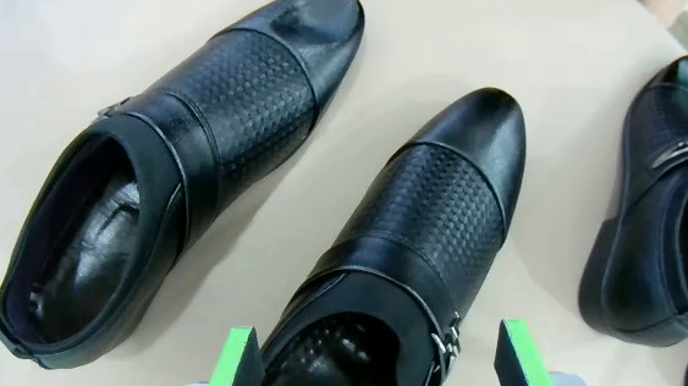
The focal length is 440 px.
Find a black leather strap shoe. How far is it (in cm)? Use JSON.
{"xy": [362, 347], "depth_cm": 17.1}
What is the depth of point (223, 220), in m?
0.252
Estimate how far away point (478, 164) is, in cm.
23.0
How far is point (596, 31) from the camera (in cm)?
31.5
